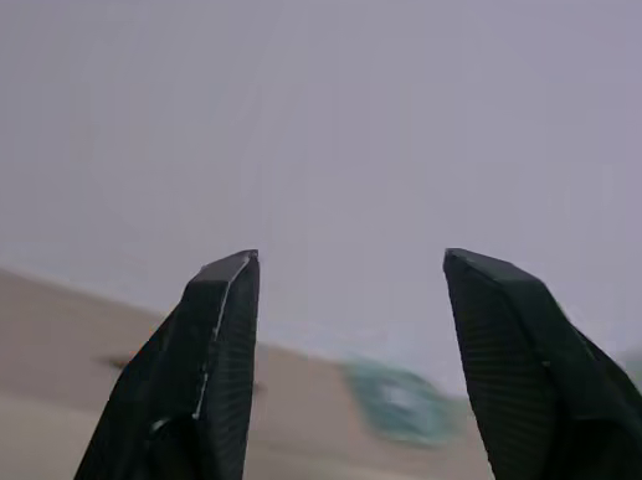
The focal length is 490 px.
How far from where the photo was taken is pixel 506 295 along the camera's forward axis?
0.074m

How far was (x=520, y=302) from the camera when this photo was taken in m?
0.072

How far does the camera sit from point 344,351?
71.1cm

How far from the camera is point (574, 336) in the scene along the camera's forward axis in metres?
0.066

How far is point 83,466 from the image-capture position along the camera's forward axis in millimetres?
58

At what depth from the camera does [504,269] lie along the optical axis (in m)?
0.083

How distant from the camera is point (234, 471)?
7.3 cm
